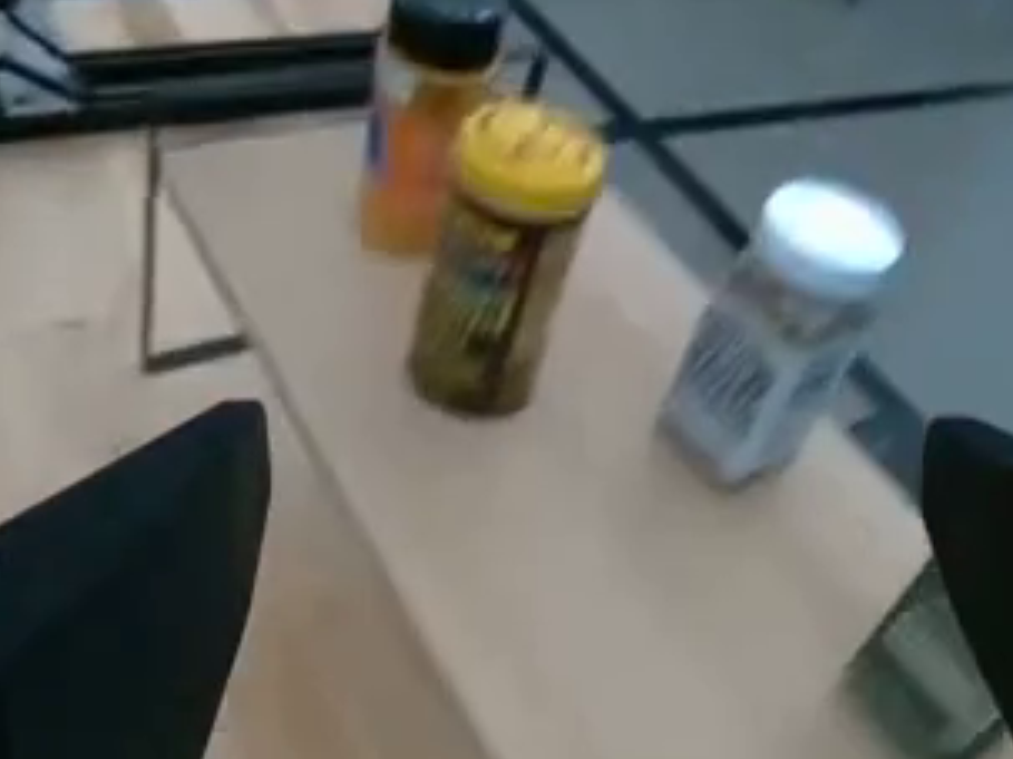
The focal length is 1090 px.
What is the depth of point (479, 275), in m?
0.356
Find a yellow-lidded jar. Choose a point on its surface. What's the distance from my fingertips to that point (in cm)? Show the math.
Where the fingertips would meet: pixel (605, 458), depth ≈ 10.9 cm
Yellow-lidded jar: pixel (529, 162), depth ≈ 33.7 cm
Ahead = object depth − fingertip depth = 33.7 − 10.9 = 22.8 cm
Right of the fingertips ≈ -0.1 cm
Down from the fingertips ≈ -5.3 cm
Total distance = √(ahead² + right² + down²) = √(22.8² + (-0.1)² + (-5.3)²) = 23.4 cm
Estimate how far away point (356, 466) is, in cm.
37.0
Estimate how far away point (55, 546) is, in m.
0.073
